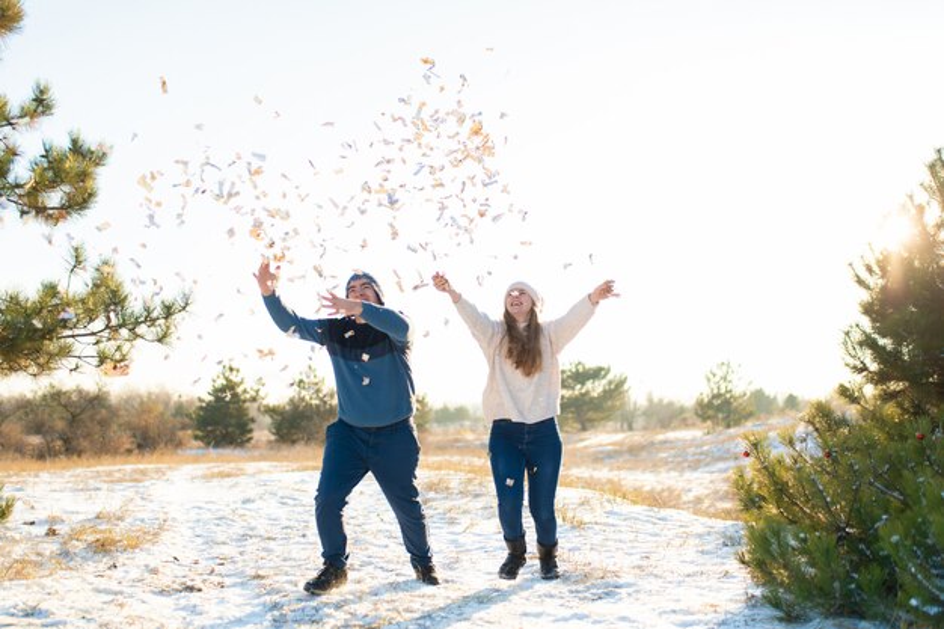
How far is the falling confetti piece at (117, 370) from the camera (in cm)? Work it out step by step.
Edges: (101, 370), (130, 368)
True span ≈ 29.7 cm
Span in the image = √((130 − 101)² + (370 − 368)²) = 29 px
Focal length ≈ 740 px
Depth = focal length × true span ÷ span in the image = 740 × 29.7 ÷ 29 = 757.9 cm
